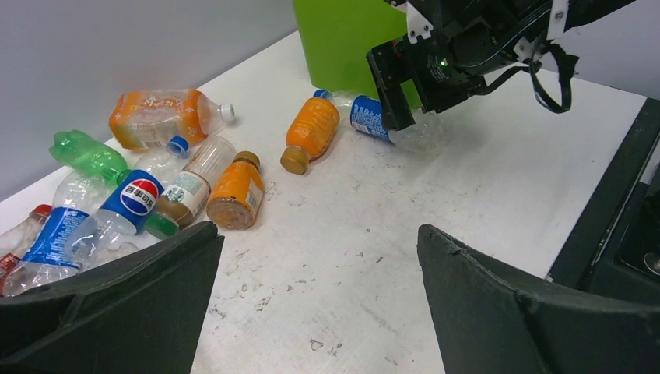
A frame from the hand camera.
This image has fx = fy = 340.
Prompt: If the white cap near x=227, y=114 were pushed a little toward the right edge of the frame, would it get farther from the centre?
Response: No

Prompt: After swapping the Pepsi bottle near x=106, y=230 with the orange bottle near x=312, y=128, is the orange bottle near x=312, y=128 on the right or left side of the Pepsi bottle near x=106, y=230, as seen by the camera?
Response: Left

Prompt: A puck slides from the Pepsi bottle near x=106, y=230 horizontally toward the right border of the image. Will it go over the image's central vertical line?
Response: Yes

